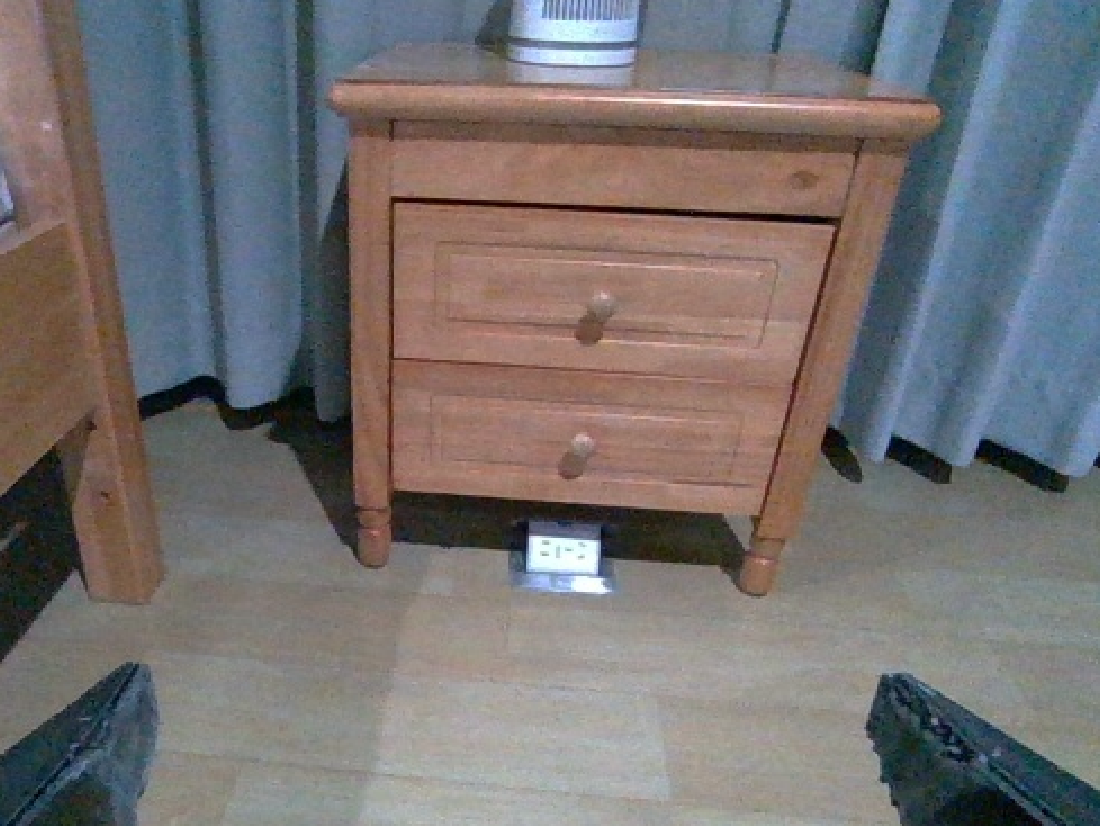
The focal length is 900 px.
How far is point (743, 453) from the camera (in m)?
0.867
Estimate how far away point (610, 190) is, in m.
0.753
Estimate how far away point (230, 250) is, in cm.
108.1
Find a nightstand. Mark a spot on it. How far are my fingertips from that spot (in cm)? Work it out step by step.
Where the fingertips would meet: at (507, 704), depth ≈ 10.2 cm
Nightstand: at (612, 266), depth ≈ 79.5 cm
Forward = object depth − fingertip depth = 79.5 − 10.2 = 69.3 cm
Right of the fingertips ≈ 15.4 cm
Down from the fingertips ≈ -24.1 cm
Total distance = √(forward² + right² + down²) = √(69.3² + 15.4² + (-24.1)²) = 75.0 cm
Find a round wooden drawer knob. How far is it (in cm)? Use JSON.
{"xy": [581, 446], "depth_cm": 88.3}
